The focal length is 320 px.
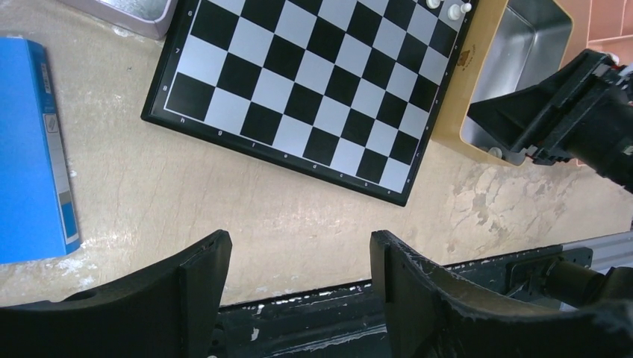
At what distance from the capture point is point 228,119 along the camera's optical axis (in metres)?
0.280

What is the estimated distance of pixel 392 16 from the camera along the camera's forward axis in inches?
12.68

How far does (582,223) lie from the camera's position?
1.780ft

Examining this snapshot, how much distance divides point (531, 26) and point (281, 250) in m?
0.420

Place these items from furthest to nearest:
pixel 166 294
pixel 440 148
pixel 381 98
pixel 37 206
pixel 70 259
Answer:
pixel 440 148 → pixel 381 98 → pixel 70 259 → pixel 37 206 → pixel 166 294

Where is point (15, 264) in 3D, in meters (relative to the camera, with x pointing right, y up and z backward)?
(-0.244, -0.066, -0.254)

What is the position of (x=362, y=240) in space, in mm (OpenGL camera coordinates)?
(48, -68, -376)

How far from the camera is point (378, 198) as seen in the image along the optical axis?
35.8 cm

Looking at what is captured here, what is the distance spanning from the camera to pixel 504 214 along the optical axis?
1.519 ft

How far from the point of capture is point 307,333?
36.4 cm

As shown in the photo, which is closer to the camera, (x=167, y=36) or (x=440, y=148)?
(x=167, y=36)

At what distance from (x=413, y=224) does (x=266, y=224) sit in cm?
18.8

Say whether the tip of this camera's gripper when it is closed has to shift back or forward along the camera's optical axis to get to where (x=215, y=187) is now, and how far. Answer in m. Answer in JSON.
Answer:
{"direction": "forward", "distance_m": 0.154}

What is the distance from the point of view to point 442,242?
0.425 meters

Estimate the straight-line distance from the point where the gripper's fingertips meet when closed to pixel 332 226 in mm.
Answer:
212

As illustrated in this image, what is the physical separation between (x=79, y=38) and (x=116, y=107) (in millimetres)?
55

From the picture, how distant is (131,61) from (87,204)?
124mm

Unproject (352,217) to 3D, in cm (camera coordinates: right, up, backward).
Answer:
(3.6, -4.0, -36.6)

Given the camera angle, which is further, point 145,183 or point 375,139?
point 375,139

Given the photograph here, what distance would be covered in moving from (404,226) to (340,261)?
93mm

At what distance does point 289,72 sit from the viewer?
11.55 inches

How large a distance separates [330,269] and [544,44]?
1.277 ft

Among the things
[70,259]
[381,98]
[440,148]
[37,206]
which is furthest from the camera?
[440,148]

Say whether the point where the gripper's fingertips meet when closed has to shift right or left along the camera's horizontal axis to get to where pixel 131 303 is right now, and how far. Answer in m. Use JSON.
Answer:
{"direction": "left", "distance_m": 0.033}

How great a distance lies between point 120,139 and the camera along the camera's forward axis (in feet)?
0.873

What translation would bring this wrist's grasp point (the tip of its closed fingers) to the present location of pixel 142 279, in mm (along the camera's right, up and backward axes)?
(-40, -1, 63)
